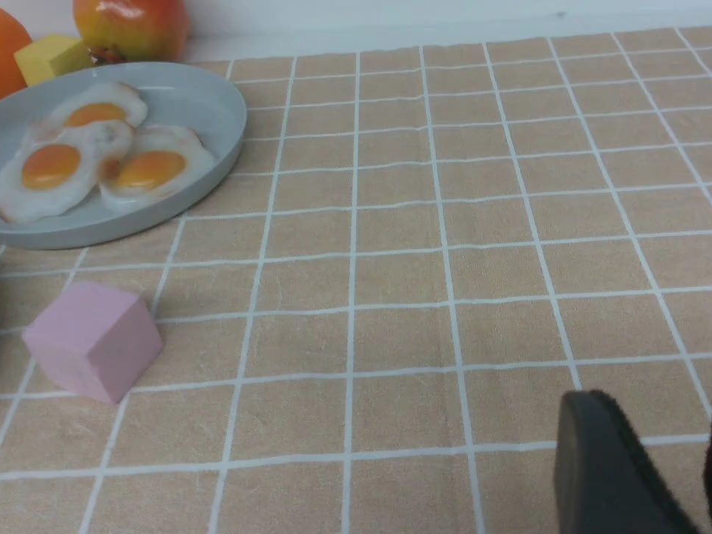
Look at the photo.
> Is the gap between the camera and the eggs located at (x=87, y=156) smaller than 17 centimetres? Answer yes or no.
No.
